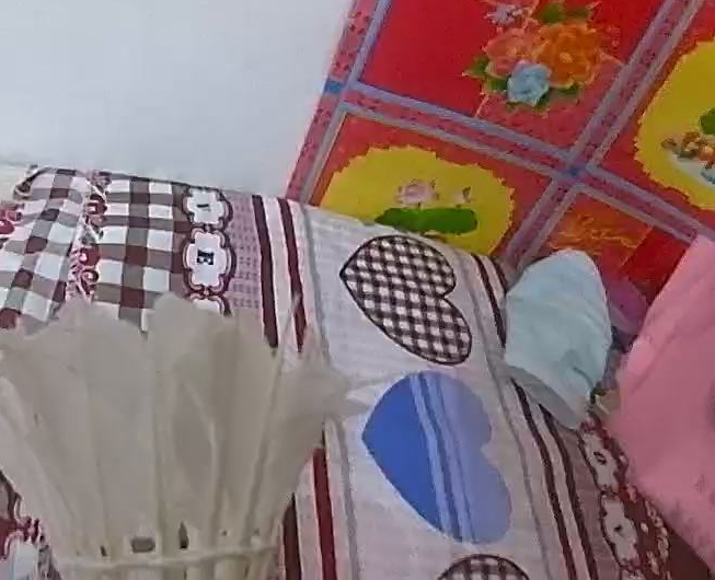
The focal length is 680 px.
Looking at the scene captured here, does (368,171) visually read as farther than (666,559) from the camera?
Yes

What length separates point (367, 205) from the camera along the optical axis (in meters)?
0.383

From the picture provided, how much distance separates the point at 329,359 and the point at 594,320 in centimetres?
17.0

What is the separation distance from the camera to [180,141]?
0.342 m

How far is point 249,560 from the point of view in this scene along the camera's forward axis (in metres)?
0.095

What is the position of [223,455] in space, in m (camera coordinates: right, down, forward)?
(-0.019, 0.024, 0.095)

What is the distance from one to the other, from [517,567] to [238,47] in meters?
0.264

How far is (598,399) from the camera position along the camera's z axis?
0.361 m

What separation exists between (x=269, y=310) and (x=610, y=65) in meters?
0.224

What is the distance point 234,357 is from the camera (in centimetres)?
10.0

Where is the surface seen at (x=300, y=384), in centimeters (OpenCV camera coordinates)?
(-0.9, 1.5, 10.6)

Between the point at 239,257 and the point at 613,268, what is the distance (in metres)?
0.258

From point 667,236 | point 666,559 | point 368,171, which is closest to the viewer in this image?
point 666,559

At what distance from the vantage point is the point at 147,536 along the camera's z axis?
87mm

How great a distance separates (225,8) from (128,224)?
11.6 cm

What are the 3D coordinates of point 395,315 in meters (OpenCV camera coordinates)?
(0.019, 0.012, 0.336)

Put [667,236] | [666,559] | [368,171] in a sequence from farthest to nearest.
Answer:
[667,236], [368,171], [666,559]

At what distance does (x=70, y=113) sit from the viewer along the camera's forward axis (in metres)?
0.319

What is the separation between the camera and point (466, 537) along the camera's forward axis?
0.257m

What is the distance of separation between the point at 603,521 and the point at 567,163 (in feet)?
0.630

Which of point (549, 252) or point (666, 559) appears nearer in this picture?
point (666, 559)

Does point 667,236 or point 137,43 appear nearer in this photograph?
point 137,43

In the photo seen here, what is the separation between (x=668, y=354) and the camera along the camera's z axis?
17.3 centimetres
